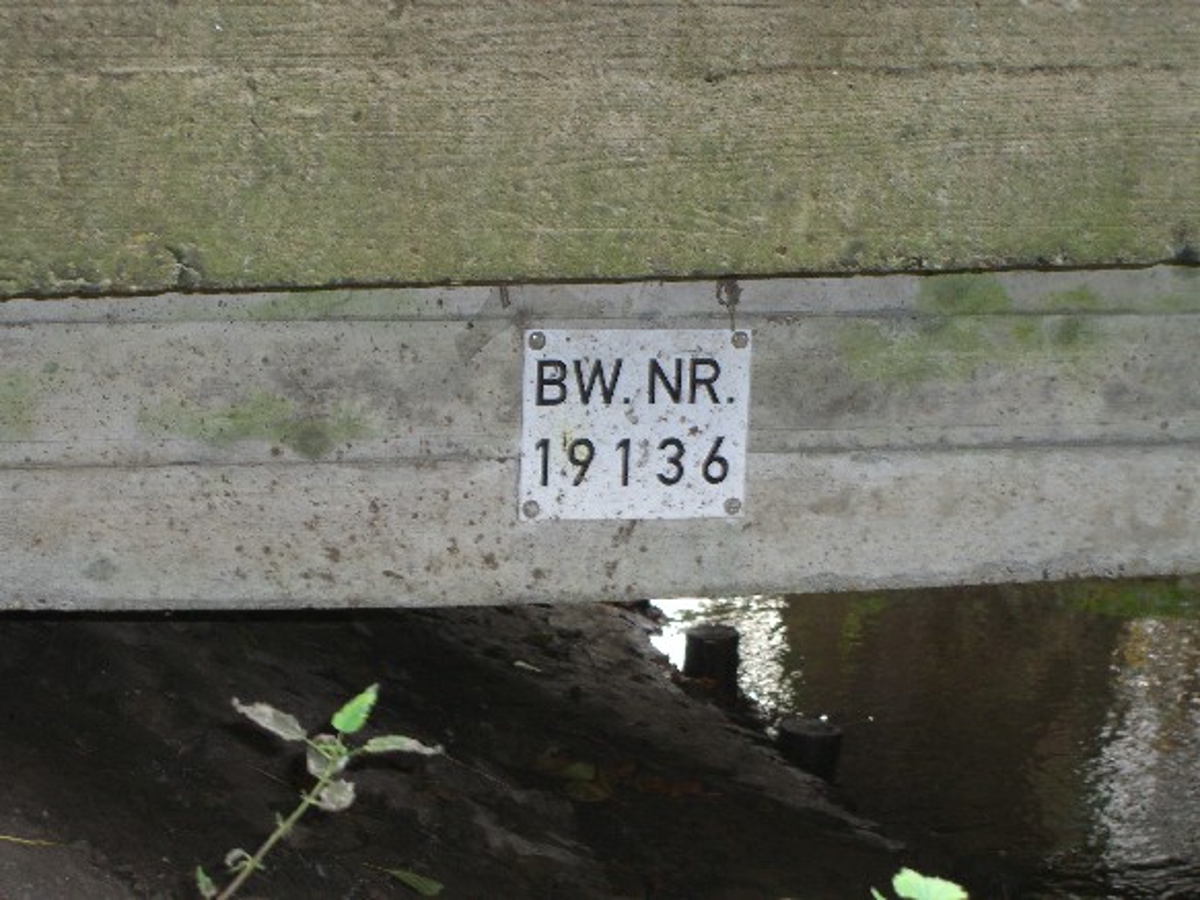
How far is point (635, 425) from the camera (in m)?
2.96
